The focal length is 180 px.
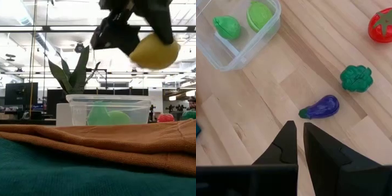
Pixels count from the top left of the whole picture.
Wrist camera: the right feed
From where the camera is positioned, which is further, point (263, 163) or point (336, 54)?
point (336, 54)

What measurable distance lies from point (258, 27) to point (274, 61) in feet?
0.239

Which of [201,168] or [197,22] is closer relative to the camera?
[201,168]

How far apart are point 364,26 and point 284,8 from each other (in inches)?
6.59

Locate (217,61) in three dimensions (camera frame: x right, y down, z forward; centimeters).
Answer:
(-14.8, -6.9, 32.8)

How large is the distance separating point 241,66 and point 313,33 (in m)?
0.163

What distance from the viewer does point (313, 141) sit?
0.266 ft

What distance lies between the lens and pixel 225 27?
0.351m

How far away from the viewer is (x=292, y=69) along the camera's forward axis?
361mm

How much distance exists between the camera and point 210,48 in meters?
0.410

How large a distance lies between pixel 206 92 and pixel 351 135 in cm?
32.6

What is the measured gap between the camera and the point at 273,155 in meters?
0.065

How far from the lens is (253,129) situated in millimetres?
363

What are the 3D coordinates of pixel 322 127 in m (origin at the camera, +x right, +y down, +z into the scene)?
(0.051, 0.056, 0.335)

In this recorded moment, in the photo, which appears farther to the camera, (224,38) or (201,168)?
(224,38)

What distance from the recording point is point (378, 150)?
0.309m

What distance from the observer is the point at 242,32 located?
0.395 meters

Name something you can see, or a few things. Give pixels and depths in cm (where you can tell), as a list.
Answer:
- purple eggplant (320,106): 31.3 cm
- dark green broccoli (356,78): 28.4 cm
- red tomato (387,24): 29.0 cm
- clear tupperware (200,44)
